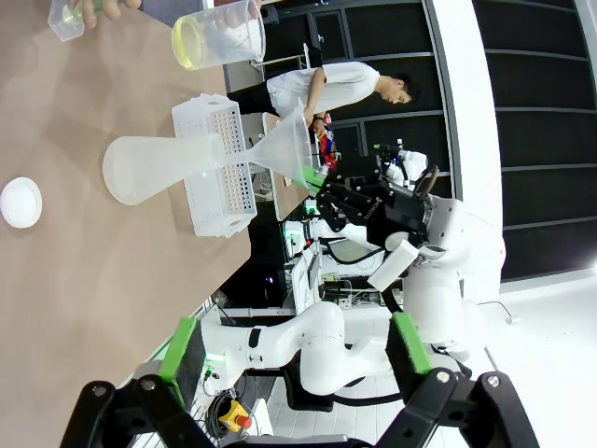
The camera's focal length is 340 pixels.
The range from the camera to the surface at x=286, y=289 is 2.97 m.
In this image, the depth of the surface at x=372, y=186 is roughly 0.42 m.
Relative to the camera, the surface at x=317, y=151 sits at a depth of 3.85 m.
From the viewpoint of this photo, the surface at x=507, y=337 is 3.43 m away.
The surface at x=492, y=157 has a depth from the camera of 4.17 m.
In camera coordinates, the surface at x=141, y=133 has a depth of 0.51 m.
